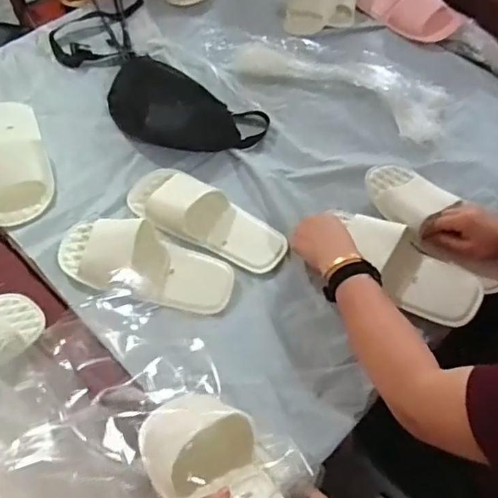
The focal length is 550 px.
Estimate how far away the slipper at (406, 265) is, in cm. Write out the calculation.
Edge pixels: (333, 214), (474, 316)
Actual span parallel to the image plane ≈ 25.9 cm
Span in the image = √((474 - 333)² + (316 - 214)²) = 174 px
Distance from the camera = focal length × actual span / span in the image = 550 × 25.9 / 174 = 81.9 cm
